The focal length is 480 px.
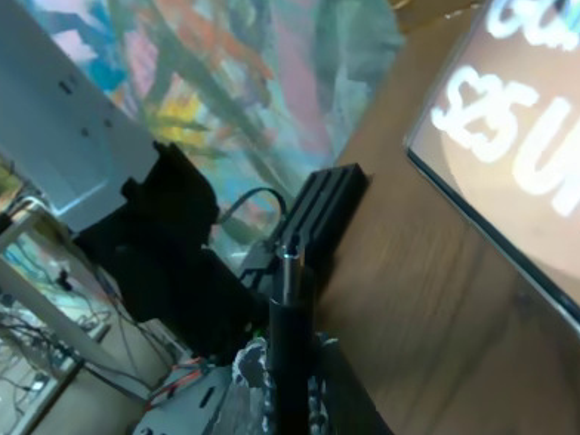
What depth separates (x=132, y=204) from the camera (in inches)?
10.92

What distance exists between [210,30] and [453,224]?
2.427 feet

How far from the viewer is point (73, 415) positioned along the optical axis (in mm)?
2102

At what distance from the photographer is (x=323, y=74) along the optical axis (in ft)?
2.92

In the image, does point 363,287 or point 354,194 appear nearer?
point 363,287

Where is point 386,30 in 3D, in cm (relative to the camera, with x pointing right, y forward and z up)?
(15.6, 76.9, 30.3)

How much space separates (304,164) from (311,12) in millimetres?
369

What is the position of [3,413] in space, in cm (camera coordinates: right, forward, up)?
(-150.0, 248.3, -102.6)

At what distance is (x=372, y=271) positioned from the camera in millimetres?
379

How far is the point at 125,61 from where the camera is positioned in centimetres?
111.8

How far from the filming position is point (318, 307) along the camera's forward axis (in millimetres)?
385

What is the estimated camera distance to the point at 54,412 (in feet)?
7.22

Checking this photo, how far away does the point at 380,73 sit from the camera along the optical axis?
0.83 meters

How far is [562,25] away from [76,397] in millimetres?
2508

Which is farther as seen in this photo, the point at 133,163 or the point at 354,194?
the point at 354,194

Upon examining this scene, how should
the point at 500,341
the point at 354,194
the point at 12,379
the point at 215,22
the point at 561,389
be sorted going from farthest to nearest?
the point at 12,379 > the point at 215,22 > the point at 354,194 > the point at 500,341 > the point at 561,389

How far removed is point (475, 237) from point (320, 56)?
61.1 centimetres
